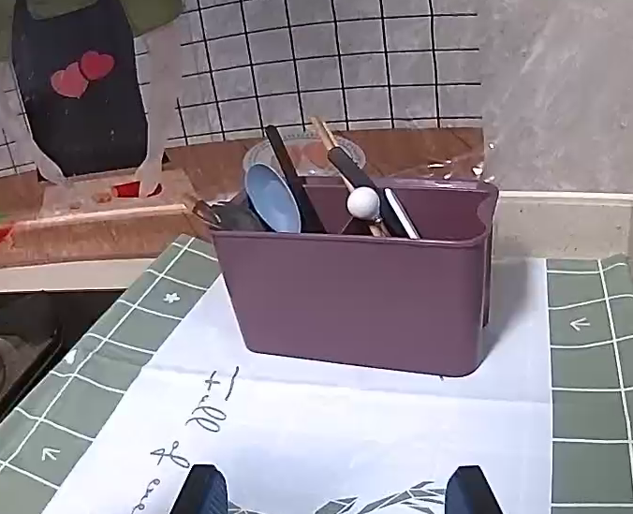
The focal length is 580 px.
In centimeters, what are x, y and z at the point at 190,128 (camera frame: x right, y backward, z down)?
(-12.4, -55.2, -12.8)

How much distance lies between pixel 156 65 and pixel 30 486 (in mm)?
392

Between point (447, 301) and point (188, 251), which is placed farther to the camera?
point (188, 251)

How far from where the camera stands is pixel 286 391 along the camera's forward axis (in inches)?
15.31

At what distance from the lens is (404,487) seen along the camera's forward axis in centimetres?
30.1

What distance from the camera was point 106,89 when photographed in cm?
55.0

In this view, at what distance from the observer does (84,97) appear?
1.839 feet

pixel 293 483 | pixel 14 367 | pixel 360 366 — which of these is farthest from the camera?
pixel 14 367

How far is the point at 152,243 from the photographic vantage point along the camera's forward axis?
612 mm

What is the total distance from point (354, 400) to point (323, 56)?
0.296 m

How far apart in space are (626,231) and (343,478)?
1.129ft

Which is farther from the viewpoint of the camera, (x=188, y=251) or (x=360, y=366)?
(x=188, y=251)

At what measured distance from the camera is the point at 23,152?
612 millimetres

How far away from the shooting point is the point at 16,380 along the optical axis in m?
0.426

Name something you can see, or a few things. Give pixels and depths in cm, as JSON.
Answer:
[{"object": "bin", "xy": [365, 296], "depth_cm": 37.0}]

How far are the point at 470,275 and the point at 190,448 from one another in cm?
20.8

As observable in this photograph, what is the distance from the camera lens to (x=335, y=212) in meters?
0.433

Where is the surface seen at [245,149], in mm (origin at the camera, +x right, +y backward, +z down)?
(-68, -549, -105)
